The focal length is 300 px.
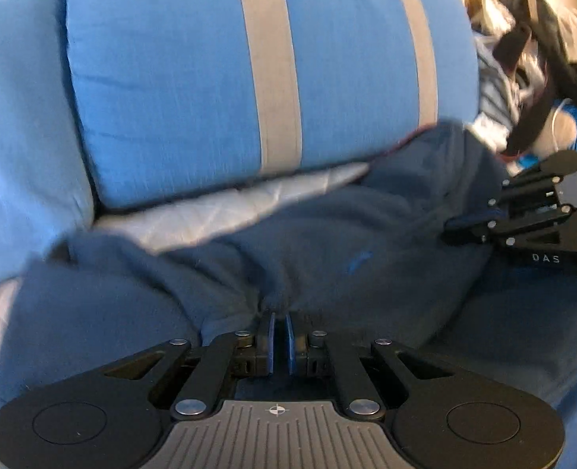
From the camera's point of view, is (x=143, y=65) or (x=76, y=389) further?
(x=143, y=65)

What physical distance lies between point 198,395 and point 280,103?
0.265m

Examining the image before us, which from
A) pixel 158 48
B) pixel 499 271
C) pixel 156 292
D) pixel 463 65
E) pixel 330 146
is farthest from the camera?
pixel 463 65

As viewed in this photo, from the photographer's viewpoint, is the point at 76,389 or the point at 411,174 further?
the point at 411,174

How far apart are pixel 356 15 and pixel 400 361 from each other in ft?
1.145

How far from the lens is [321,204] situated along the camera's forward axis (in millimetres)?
218

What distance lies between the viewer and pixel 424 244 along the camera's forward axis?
19.3 cm

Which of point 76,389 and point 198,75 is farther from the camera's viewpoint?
point 198,75

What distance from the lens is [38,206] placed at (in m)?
0.187

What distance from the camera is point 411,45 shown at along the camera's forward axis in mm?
305

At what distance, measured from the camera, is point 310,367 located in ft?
0.305

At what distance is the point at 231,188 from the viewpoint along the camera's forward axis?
29.9 cm

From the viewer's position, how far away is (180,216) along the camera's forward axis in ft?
0.862

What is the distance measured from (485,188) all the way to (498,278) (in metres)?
0.099

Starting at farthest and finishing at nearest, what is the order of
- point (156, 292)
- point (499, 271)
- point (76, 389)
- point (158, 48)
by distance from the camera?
point (158, 48), point (499, 271), point (156, 292), point (76, 389)

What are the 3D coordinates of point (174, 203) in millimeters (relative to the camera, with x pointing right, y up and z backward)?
(-114, 32, -280)

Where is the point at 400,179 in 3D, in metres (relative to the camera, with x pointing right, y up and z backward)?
(0.098, 0.049, -0.243)

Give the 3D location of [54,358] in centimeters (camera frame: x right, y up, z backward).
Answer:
(-11.5, -5.8, -10.0)

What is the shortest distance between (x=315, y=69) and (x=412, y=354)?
0.278 m

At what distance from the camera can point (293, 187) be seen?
0.987 feet

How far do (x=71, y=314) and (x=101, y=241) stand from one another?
0.071 m

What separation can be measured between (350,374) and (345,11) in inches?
13.68

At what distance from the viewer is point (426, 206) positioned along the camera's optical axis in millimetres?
222
